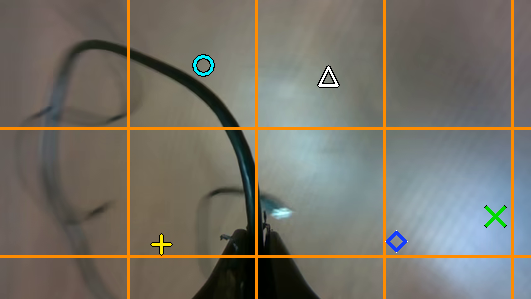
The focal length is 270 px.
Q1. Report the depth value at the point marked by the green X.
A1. The camera is 26.8 cm from the point marked by the green X.

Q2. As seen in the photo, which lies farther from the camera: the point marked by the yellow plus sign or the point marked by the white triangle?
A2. The more distant is the point marked by the yellow plus sign.

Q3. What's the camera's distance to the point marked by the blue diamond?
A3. I'd say 30.0 cm.

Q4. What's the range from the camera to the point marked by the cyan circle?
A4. Around 32.4 cm.

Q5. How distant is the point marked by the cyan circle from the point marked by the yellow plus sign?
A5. I'd say 26.7 cm.

